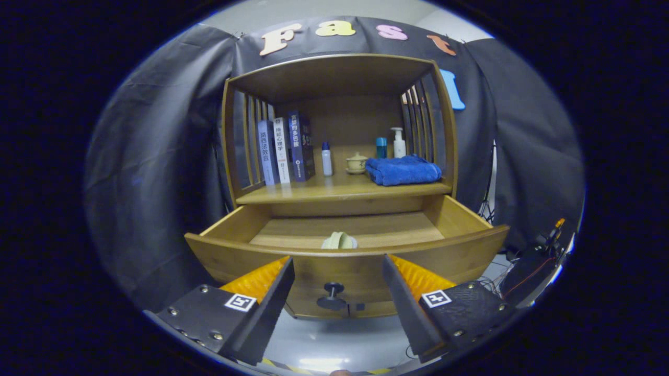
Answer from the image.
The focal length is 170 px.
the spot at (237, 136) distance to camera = 67.6 centimetres
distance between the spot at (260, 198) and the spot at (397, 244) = 34.0 centimetres
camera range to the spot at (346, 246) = 32.4 centimetres
